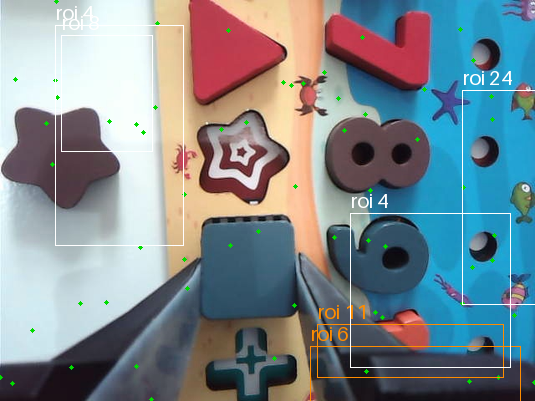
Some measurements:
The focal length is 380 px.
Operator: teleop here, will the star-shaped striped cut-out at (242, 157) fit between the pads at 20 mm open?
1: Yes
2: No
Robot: 2
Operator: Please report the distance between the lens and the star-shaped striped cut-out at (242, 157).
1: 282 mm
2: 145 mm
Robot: 2
